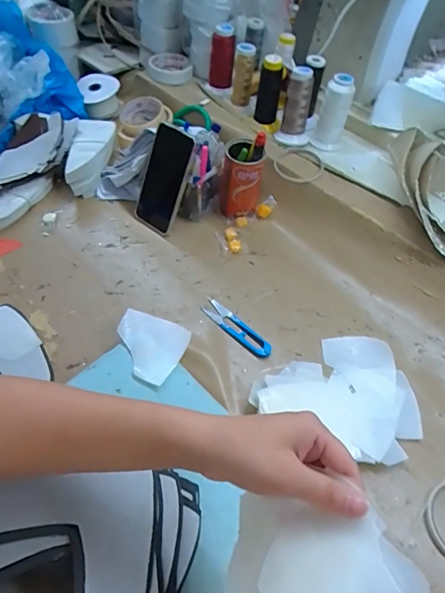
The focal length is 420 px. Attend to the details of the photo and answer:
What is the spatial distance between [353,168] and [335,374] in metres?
0.374

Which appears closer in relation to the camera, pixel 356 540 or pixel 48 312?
pixel 356 540

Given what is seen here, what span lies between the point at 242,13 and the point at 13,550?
2.976 ft

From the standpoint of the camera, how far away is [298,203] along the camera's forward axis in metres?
0.701

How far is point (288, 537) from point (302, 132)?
64.2 cm

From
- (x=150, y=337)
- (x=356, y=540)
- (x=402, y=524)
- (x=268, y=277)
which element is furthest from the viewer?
(x=268, y=277)

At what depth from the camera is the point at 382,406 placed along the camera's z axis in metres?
0.523

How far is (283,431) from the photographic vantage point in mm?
293

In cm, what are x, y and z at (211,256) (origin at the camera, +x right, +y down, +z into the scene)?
(-1.8, -6.3, 67.0)

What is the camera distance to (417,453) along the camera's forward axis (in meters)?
0.492

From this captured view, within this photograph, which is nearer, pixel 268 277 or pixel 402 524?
pixel 402 524

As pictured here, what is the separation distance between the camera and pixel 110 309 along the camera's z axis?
59.8 cm

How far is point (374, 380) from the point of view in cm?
54.6

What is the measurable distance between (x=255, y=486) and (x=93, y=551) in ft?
0.548

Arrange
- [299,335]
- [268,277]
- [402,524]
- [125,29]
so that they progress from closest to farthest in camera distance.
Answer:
[402,524], [299,335], [268,277], [125,29]

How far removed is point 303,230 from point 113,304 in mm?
330

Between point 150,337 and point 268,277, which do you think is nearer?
point 150,337

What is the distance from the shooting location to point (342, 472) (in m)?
0.296

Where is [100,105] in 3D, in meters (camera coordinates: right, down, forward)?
(-0.248, -0.388, 0.860)

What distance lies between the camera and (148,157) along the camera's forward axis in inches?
26.72

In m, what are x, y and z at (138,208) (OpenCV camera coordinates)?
(-0.139, -0.146, 0.697)

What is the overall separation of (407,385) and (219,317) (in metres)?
0.261

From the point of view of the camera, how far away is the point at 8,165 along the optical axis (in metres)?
0.704
